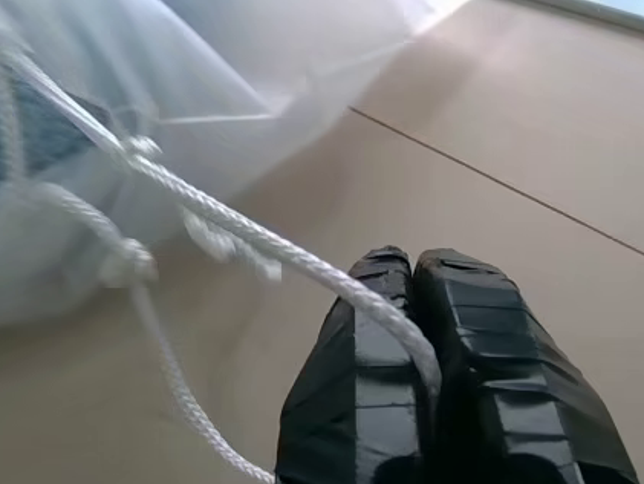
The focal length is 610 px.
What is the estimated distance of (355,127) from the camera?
21.6cm

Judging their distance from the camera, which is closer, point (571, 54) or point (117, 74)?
point (117, 74)

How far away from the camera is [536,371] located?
0.063m

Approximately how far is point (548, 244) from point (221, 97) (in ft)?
0.373

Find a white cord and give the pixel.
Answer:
[227, 224]

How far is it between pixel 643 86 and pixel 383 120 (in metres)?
0.147

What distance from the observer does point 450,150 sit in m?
0.217

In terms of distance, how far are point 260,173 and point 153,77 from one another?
0.041m

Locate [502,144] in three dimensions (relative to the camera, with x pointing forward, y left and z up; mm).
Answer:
(226, -69, 37)

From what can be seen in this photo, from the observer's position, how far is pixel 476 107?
0.238m

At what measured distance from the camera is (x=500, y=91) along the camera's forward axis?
25.0 cm

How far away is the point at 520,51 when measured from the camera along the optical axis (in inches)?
10.95

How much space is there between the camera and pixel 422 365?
0.066 meters

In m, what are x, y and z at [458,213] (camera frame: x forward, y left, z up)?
(0.196, -0.045, 0.009)

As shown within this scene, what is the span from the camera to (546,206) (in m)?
0.208

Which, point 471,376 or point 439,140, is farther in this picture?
point 439,140

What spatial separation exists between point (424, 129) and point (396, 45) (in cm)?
3.3

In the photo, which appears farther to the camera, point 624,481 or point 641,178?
point 641,178
